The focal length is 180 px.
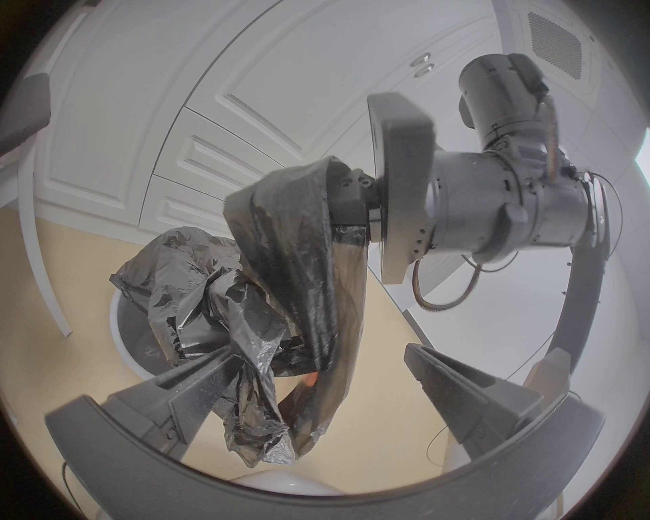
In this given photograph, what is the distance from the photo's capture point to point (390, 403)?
752 mm

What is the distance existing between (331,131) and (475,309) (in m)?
2.177

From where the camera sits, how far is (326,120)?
0.427m

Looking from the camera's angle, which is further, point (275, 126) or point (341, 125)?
point (341, 125)

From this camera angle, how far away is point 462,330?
156.4 centimetres

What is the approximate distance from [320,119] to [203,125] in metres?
0.311

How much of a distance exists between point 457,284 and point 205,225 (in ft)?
7.340

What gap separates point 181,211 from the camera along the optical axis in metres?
0.420

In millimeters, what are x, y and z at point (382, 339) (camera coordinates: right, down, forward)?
(435, 588, 1209)

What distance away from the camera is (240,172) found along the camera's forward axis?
0.434m

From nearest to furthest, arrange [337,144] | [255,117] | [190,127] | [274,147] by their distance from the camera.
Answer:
1. [190,127]
2. [255,117]
3. [274,147]
4. [337,144]

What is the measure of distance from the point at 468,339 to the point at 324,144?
224.1cm

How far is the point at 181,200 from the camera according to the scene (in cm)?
39.7

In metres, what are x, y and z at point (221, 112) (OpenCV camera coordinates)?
(-0.238, -0.343, 0.293)

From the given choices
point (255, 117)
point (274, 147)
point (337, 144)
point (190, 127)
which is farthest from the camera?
point (337, 144)

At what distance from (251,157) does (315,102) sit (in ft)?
0.763

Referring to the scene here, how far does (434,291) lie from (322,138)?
2.001 m

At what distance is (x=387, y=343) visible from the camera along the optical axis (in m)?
1.207

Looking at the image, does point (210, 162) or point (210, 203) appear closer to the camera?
point (210, 162)

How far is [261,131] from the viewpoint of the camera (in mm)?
377

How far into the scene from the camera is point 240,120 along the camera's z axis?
330 mm

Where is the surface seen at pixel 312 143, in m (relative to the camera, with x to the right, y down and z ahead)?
(-0.036, -0.354, 0.468)

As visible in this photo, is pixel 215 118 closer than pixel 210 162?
Yes
